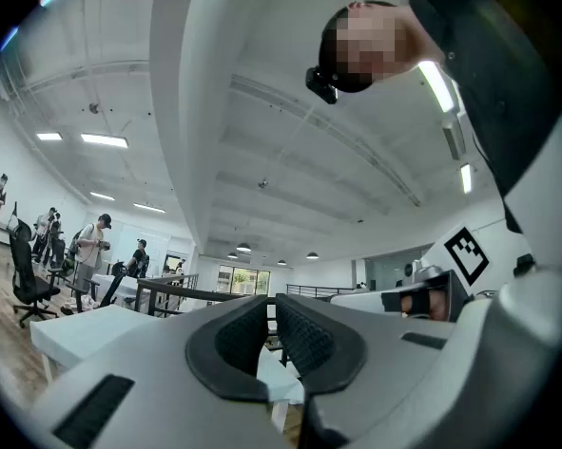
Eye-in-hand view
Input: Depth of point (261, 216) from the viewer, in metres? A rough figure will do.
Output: 5.31 metres
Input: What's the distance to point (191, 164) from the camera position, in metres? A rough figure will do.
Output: 1.43 metres
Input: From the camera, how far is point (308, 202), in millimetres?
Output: 4602 millimetres
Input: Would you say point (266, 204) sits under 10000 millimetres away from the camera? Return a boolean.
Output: true
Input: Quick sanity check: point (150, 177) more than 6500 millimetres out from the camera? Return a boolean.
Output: false
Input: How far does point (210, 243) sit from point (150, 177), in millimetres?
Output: 3892 millimetres
